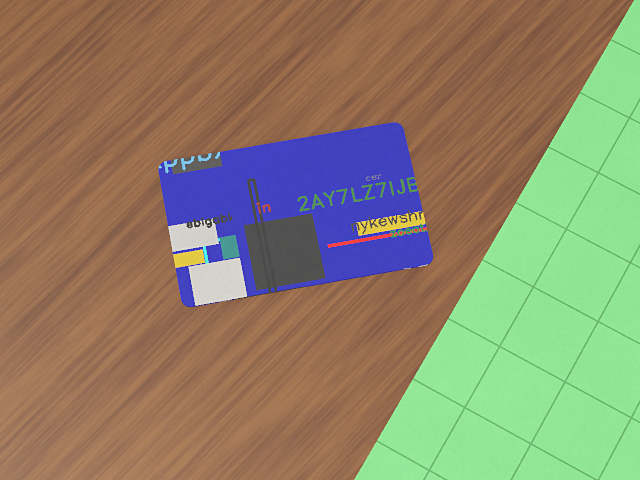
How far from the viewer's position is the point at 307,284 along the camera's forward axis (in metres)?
0.592

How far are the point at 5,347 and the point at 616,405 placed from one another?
201 millimetres

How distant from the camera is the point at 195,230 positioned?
1.963 ft

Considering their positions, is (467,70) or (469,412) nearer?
(469,412)

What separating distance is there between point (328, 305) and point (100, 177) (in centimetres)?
9.1

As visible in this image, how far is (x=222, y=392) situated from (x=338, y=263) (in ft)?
0.194

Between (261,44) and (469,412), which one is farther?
(261,44)

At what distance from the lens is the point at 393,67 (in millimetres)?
623

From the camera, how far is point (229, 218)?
0.600m

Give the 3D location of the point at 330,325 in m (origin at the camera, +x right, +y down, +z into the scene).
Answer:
(0.003, 0.028, 0.587)

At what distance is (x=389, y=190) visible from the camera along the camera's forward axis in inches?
23.81

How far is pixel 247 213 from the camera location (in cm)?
60.1

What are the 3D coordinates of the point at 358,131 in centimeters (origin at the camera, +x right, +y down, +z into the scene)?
(1.3, -3.8, 61.3)

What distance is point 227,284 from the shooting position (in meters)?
0.591

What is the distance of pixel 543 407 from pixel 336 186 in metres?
0.103

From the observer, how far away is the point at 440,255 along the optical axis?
597 millimetres

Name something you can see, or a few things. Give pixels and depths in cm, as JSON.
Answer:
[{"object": "card", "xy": [293, 214], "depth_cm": 60.1}]
